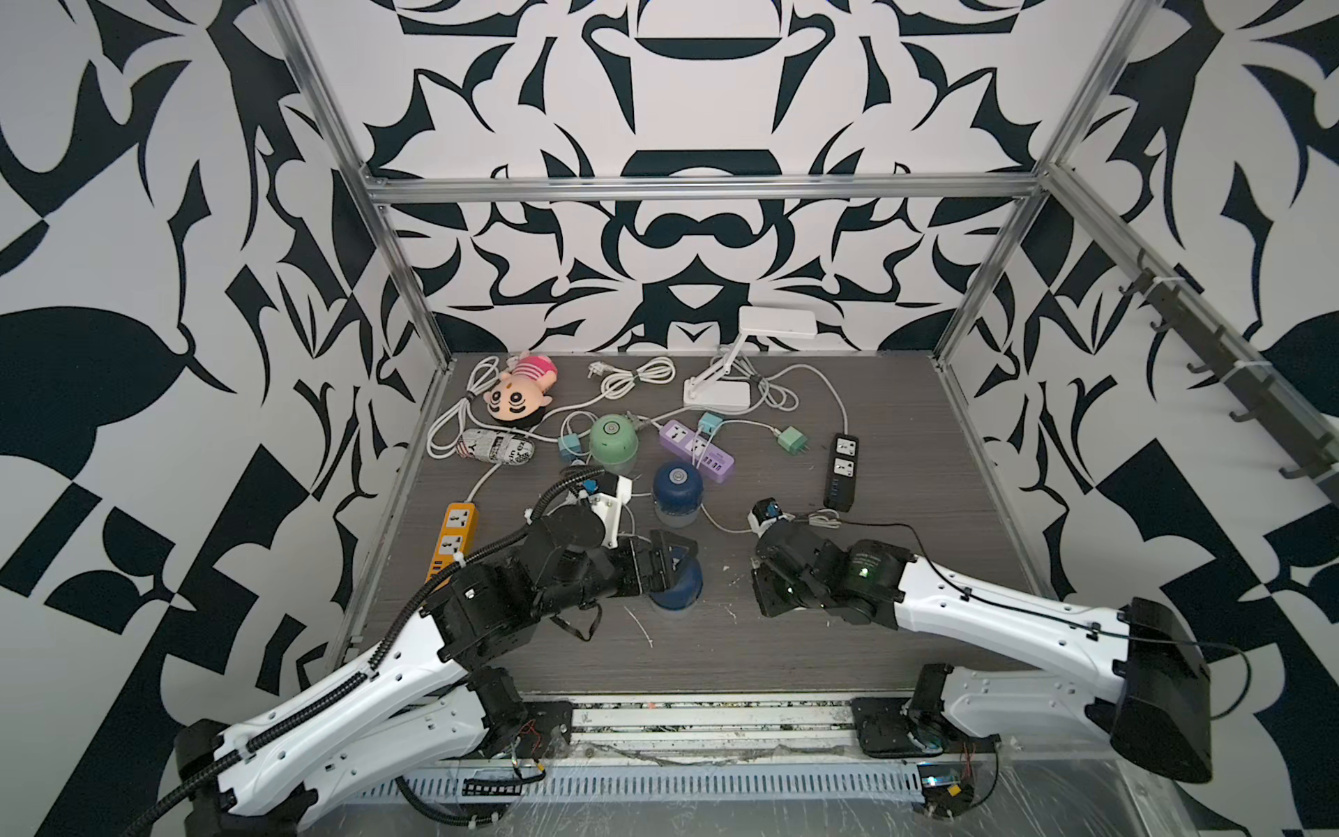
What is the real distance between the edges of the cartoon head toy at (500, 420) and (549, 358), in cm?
17.1
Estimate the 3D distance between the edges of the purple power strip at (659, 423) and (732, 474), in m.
0.181
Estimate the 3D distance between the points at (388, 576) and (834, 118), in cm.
107.2
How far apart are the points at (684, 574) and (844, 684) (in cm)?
38.6
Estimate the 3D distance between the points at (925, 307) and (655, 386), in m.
0.621
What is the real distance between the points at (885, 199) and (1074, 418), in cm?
49.9
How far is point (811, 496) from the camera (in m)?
1.000
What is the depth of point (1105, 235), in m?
0.781
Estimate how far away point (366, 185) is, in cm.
91.2
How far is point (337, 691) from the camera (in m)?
0.432
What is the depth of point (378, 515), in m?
1.025
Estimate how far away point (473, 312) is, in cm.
117.1
